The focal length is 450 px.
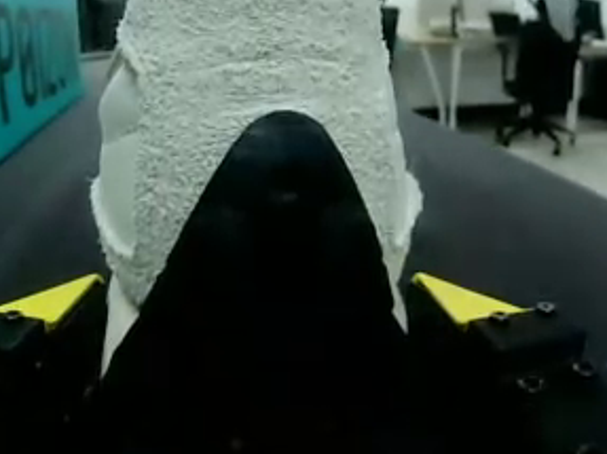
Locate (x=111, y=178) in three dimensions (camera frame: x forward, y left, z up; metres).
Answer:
(0.106, 0.049, 0.011)

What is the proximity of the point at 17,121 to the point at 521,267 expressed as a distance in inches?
15.48

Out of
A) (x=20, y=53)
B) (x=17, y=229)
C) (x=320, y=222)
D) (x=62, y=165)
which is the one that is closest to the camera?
(x=320, y=222)

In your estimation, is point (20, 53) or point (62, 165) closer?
point (62, 165)

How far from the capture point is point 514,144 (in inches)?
115.84

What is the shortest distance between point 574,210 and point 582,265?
0.208 ft

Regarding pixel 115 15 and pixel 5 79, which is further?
pixel 115 15

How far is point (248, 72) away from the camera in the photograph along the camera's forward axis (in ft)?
0.33

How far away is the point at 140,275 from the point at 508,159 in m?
0.28

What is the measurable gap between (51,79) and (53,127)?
7.4cm

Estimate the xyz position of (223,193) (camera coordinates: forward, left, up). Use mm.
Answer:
(91, 17, 7)

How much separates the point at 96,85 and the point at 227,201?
0.71 m

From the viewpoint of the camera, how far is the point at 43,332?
0.246ft

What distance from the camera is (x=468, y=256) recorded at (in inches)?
7.20

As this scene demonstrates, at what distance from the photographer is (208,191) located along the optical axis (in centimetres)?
9.3

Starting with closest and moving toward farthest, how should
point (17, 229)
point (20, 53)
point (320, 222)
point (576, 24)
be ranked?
point (320, 222)
point (17, 229)
point (20, 53)
point (576, 24)

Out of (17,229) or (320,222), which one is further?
(17,229)

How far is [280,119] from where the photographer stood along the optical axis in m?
0.10

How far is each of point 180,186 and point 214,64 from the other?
30 millimetres

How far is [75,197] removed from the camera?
0.784 feet

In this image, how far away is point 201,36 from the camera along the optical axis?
98mm

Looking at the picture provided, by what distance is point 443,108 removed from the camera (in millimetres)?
3224

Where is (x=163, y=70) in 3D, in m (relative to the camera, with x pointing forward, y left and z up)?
(0.097, 0.033, 0.036)
